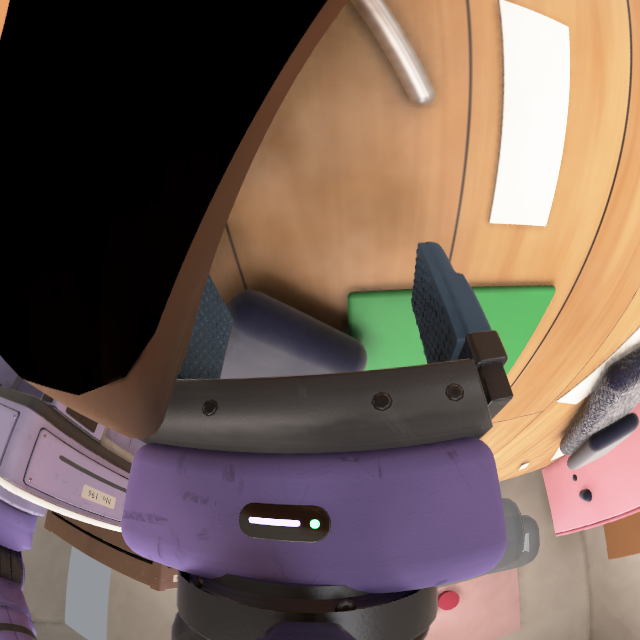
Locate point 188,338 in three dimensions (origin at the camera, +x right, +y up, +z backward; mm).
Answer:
(-29, -4, -57)

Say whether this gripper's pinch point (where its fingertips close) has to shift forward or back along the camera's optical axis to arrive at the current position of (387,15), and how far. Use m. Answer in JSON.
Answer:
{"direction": "back", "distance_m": 0.065}

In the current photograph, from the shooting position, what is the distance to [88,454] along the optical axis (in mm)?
314

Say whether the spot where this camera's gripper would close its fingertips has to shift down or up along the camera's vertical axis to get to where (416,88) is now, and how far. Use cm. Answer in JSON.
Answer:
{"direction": "up", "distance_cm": 8.7}

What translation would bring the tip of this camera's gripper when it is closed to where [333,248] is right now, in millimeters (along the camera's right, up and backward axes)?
(11, 27, -38)

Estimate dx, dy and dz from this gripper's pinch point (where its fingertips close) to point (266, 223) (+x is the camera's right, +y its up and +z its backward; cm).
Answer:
(-2.8, 4.0, -2.6)

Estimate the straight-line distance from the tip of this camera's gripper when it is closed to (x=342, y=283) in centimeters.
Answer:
6.0

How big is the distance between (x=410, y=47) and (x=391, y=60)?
1.1cm

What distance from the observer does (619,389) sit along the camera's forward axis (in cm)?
23.4

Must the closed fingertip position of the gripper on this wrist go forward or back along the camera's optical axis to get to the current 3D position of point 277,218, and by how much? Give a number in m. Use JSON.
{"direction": "forward", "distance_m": 0.023}

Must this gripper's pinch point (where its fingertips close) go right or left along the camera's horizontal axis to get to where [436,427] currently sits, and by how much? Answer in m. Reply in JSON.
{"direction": "right", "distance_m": 0.029}

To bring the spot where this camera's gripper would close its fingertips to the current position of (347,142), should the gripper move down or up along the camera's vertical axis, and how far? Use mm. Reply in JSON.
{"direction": "up", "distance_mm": 73}

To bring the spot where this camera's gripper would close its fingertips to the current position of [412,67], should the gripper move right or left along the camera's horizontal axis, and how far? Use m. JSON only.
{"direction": "right", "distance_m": 0.043}

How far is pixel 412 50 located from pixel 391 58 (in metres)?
0.011

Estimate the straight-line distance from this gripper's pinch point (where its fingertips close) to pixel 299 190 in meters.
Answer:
0.056

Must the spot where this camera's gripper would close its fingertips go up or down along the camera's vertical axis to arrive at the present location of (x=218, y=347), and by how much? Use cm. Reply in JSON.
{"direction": "down", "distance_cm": 3.0}

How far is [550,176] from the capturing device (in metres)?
0.116

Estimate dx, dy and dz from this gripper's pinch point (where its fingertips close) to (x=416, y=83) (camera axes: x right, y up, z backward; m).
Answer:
(0.046, 0.089, 0.042)

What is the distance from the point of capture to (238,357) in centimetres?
18.2

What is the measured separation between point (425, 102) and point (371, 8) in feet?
0.170
